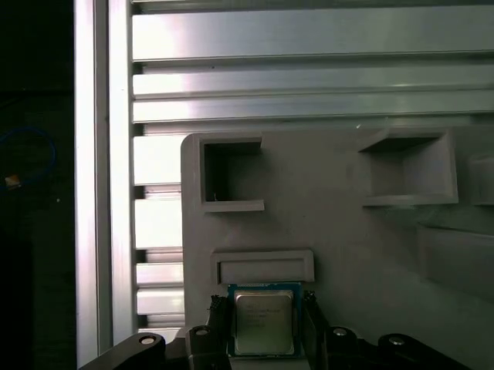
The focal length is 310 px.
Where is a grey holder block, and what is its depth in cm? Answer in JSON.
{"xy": [235, 267], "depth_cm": 17.3}
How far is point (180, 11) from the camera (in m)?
0.199
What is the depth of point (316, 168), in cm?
18.5
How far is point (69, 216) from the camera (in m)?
1.049
